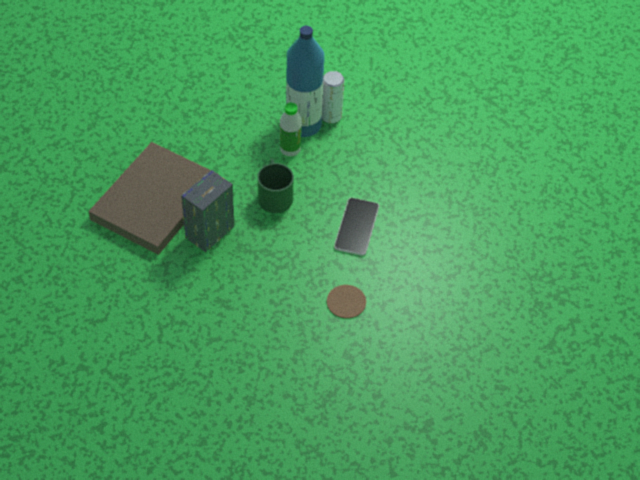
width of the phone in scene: 0.07m
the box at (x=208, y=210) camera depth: 2.62m
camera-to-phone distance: 2.76m
